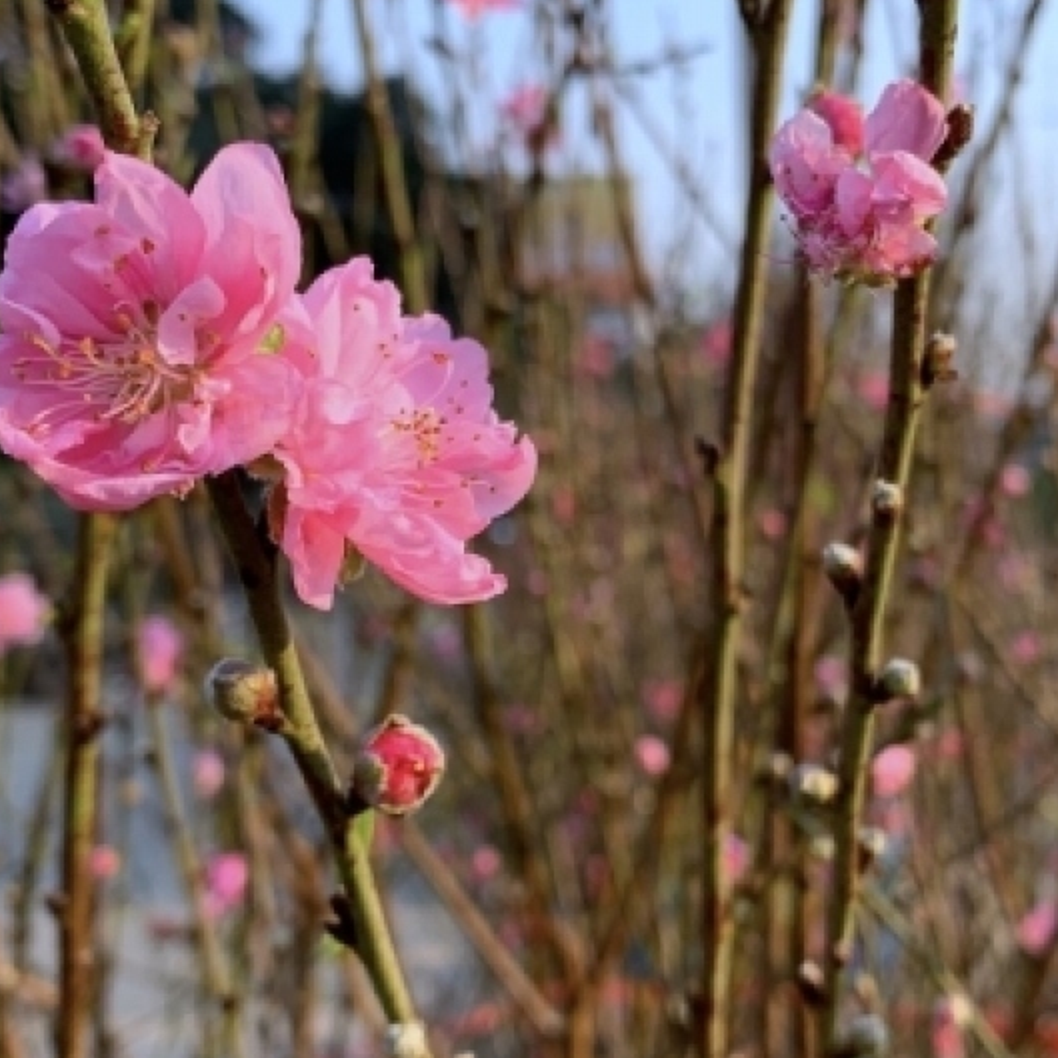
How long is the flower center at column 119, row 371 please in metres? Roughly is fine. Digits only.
0.02
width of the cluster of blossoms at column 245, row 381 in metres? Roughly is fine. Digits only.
0.06
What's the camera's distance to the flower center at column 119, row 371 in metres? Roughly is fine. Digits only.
0.27
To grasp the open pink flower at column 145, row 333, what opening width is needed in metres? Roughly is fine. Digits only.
0.04
